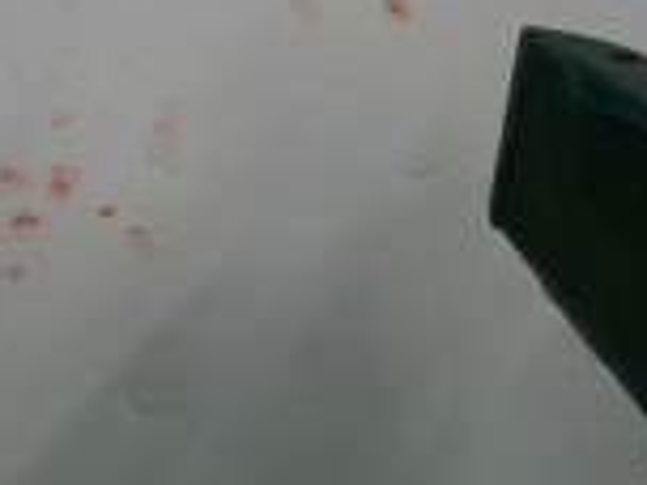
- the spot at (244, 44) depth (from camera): 148 mm
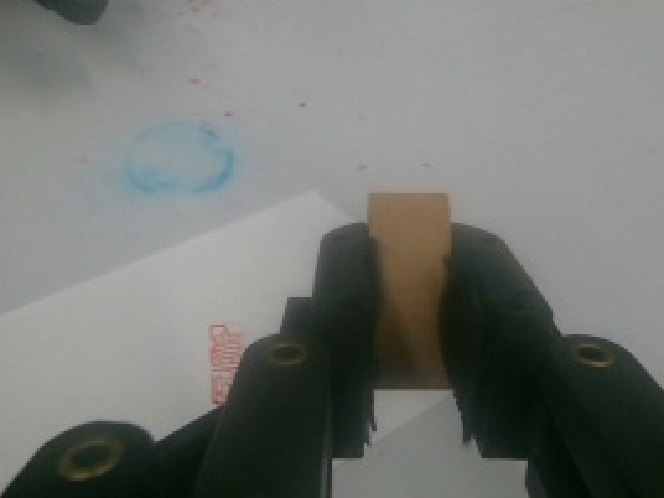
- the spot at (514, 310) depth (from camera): 77 mm
